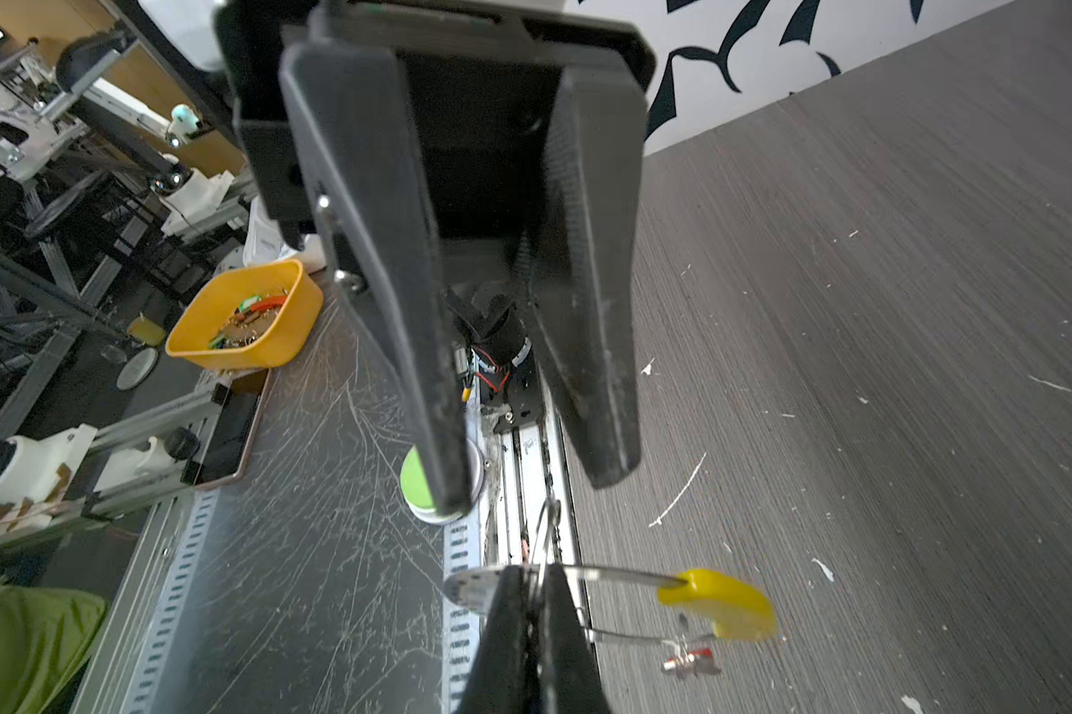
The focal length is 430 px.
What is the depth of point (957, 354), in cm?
35.0
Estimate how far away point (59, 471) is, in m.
0.650
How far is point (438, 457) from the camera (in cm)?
7.1
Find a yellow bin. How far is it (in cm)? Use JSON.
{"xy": [271, 278], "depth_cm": 71.6}
